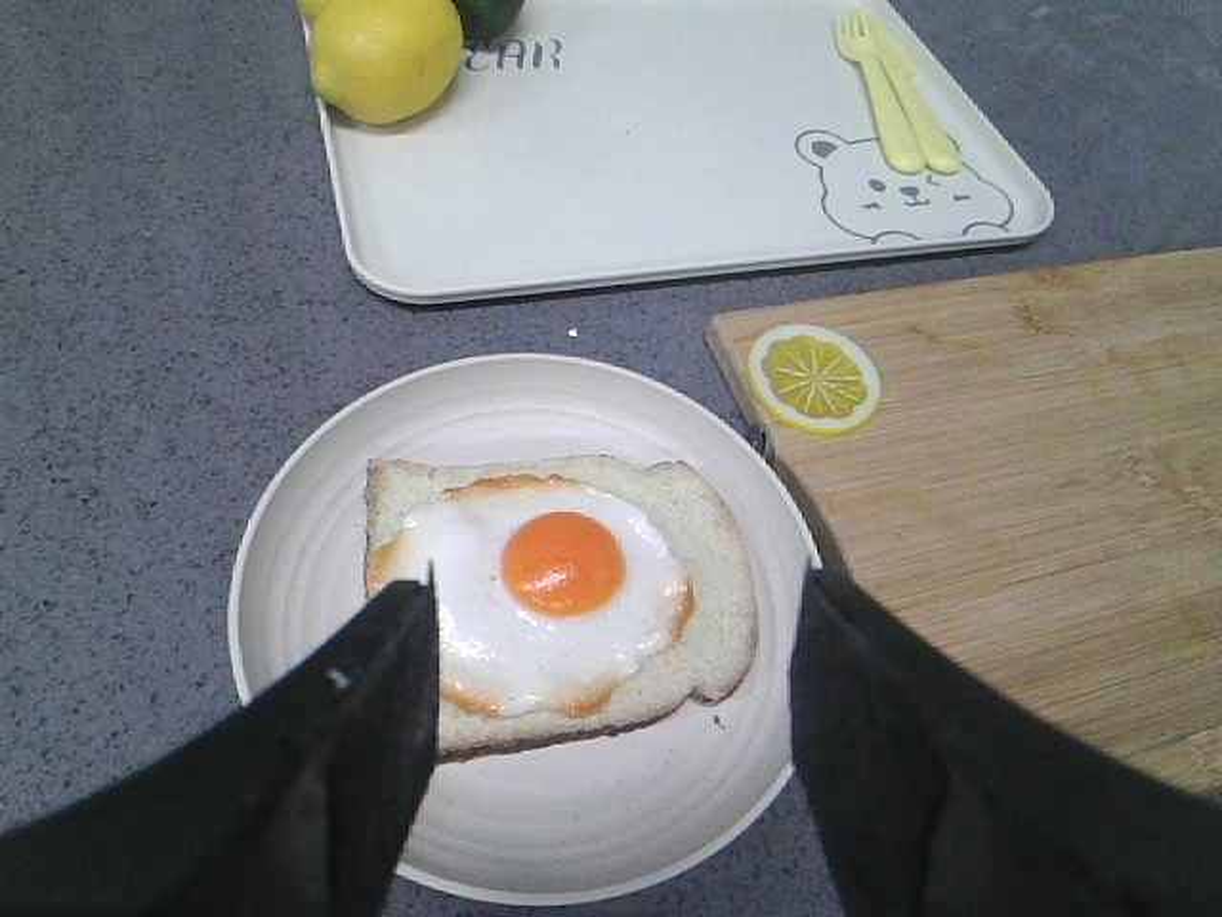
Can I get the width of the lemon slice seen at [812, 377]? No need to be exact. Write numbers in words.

six centimetres

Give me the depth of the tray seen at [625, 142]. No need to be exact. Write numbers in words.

fifty-one centimetres

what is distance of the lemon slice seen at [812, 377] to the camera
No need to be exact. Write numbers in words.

forty centimetres

